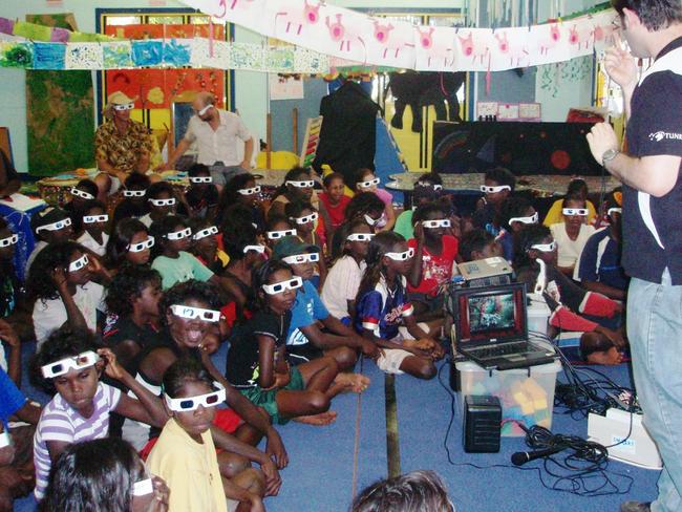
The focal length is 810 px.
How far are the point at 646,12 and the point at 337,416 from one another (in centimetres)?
286

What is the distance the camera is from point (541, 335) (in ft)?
14.9

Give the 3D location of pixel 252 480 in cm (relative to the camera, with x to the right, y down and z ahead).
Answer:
(-38, 96, 346)

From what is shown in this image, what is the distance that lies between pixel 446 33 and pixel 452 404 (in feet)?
9.15

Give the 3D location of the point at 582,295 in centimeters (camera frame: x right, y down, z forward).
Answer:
(163, 26, 546)

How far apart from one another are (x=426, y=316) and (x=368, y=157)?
5599 millimetres

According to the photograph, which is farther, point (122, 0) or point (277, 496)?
point (122, 0)

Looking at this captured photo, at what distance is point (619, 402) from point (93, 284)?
3.18 metres

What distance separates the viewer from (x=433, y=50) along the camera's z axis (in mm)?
5887

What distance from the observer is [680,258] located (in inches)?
99.0

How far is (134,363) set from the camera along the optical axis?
3756 millimetres

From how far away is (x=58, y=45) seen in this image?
24.4 ft

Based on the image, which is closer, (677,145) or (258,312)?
(677,145)

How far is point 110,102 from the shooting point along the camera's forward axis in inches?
336

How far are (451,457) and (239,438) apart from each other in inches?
42.0

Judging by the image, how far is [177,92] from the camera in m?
12.3

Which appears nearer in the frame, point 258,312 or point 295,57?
point 258,312

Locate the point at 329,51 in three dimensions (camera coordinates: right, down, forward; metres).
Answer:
(-0.07, -1.27, 5.04)

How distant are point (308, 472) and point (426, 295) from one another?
2.27 metres

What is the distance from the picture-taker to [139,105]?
40.5 feet

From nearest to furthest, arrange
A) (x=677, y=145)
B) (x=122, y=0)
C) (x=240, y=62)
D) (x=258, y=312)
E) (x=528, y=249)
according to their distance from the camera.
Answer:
1. (x=677, y=145)
2. (x=258, y=312)
3. (x=528, y=249)
4. (x=240, y=62)
5. (x=122, y=0)

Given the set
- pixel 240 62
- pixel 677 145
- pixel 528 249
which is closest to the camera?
pixel 677 145

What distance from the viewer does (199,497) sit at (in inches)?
109
